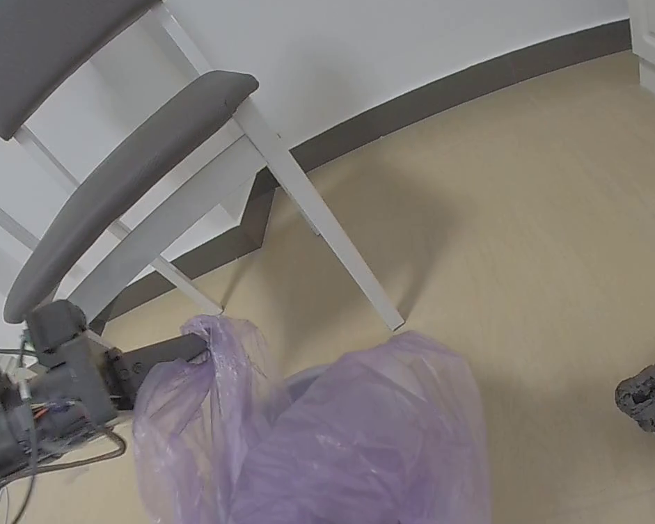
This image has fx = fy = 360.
Q: Camera distance of point x=615, y=127? Give it in centimetres. A rough figure will do. Tell me briefly.
A: Maybe 62 cm.
Q: How far back from point x=643, y=293 is point x=646, y=168 along the optical axis? Give it in centimetres. A rough figure will do. Tell me briefly.
A: By about 12 cm.
Q: Does the camera see point x=389, y=124 from a shorter distance than point x=326, y=274? Yes or no?
A: No.
Q: What's the depth of point x=597, y=506 in this frame? Give it in centimetres. A rough figure will do. Tell me briefly.
A: It's roughly 28 cm from the lens.
Q: how far is point x=326, y=274 from point x=389, y=124 in real life
Give it in centimetres. A rough figure will do. Tell me briefly.
A: Best guess: 53 cm.
Q: depth of point x=593, y=61
Give it in centimetres. A rough figure will do. Tell me briefly.
A: 82 cm.
Q: Estimate, in the real 3D scene, the distance from point x=615, y=127 to point x=593, y=61. Give it in centimetres. A rough figure will do. Tell me briefly.
A: The distance is about 37 cm.
